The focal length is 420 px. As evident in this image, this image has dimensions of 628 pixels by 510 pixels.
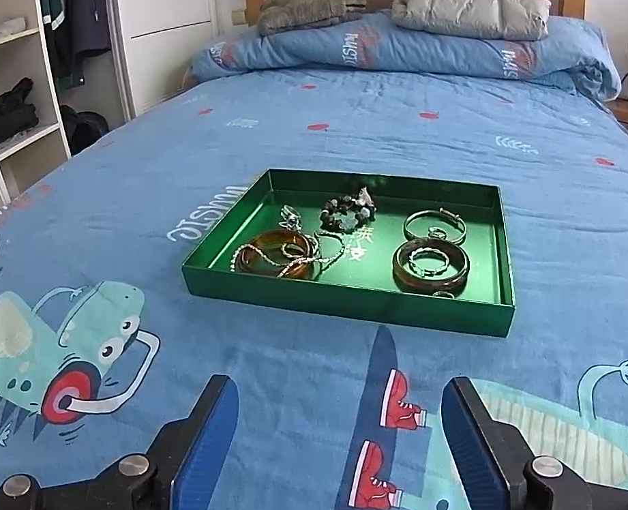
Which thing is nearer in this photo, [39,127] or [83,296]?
[83,296]

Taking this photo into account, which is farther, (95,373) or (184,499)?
(95,373)

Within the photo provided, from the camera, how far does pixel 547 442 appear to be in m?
0.234

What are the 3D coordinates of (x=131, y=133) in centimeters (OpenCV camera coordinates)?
(-46.6, -31.1, 96.7)

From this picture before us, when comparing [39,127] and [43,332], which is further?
[39,127]

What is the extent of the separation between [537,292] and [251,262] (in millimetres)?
283

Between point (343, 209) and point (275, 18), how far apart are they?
3.985ft

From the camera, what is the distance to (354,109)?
3.016ft

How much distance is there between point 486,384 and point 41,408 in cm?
37.4

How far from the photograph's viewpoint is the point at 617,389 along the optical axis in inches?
9.91

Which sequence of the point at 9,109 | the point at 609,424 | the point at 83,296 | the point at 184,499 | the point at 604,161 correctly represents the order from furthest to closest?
the point at 9,109, the point at 604,161, the point at 83,296, the point at 609,424, the point at 184,499

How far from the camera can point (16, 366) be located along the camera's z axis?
34.1 centimetres

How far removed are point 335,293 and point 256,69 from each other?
4.442 feet

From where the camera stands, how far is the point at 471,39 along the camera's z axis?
3.932 feet

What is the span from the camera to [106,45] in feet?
4.497

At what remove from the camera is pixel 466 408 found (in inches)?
3.75

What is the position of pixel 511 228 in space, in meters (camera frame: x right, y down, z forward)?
(0.228, -0.032, 0.451)

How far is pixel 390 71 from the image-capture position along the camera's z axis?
133.3 centimetres

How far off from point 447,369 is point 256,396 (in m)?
0.145

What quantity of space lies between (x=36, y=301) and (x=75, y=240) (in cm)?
12.6

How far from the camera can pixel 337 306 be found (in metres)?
0.350

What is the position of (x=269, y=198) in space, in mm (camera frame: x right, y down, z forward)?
(-58, -73, 543)

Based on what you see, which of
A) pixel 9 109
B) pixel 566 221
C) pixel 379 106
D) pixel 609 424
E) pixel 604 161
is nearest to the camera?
pixel 609 424
